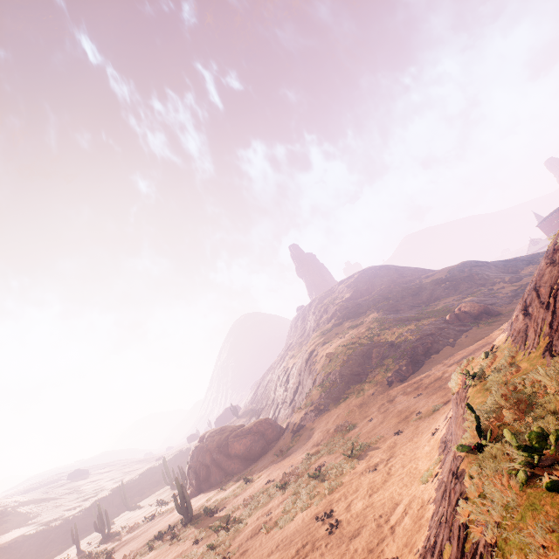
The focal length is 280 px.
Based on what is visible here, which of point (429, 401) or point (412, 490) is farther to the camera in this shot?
point (429, 401)

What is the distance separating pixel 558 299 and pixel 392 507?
25.5 feet

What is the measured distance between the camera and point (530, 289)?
859 cm

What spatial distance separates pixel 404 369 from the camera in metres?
28.8

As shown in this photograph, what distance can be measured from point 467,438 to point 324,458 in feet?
52.8

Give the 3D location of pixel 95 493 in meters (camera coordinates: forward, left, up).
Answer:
(61.31, 40.33, -47.04)

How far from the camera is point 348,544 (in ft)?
27.6

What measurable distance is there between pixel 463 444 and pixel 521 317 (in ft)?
20.4

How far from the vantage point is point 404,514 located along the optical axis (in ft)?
26.4

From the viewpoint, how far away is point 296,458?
2141cm

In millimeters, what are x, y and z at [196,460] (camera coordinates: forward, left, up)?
(30453, 8993, -19747)

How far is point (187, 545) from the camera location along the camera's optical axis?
15641mm

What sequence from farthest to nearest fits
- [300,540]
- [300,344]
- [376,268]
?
[376,268]
[300,344]
[300,540]

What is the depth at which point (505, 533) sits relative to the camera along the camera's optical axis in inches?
99.9

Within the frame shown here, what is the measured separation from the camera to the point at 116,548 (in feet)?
81.3

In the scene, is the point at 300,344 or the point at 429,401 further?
the point at 300,344

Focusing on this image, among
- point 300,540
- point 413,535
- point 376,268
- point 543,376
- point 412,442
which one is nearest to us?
point 543,376

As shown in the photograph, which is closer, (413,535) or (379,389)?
(413,535)

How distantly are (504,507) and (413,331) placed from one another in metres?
36.0

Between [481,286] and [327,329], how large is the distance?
2872 cm

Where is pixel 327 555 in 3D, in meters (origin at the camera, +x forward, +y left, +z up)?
(8.40, -1.46, -8.31)

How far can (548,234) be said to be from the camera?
78.8 m

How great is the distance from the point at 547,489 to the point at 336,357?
36.4 m
